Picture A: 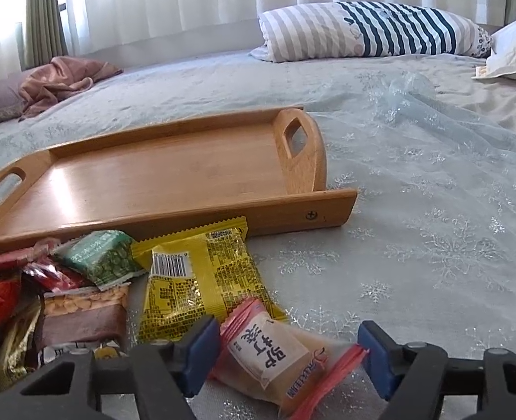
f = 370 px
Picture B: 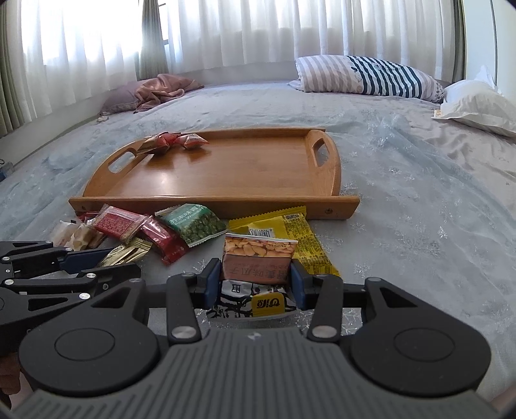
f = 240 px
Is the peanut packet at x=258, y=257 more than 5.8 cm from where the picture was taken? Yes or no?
Yes.
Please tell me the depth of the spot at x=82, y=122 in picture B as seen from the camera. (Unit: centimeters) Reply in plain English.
Roughly 105.7 cm.
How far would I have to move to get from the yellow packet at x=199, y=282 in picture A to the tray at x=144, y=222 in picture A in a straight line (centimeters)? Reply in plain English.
Somewhere around 7.0 cm.
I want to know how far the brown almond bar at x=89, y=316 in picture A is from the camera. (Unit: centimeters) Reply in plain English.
I'd estimate 17.3 cm.
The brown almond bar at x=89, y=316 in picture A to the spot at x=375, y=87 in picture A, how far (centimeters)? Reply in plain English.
approx 50.0 cm
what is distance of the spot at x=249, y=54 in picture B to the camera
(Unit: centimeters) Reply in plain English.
Around 146.3 cm.
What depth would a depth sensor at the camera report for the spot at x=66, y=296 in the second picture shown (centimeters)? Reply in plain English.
The depth is 9.7 cm.
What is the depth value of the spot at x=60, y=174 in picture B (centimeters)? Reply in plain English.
That's 40.6 cm.
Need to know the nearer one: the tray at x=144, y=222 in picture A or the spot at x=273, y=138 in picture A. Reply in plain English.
Pretty sure it's the tray at x=144, y=222 in picture A.
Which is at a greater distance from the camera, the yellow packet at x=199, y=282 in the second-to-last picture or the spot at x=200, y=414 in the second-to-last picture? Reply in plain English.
That would be the yellow packet at x=199, y=282 in the second-to-last picture.
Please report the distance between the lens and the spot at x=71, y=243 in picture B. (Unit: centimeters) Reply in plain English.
Roughly 20.7 cm from the viewpoint.
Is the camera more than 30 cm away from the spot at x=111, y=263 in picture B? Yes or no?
No.
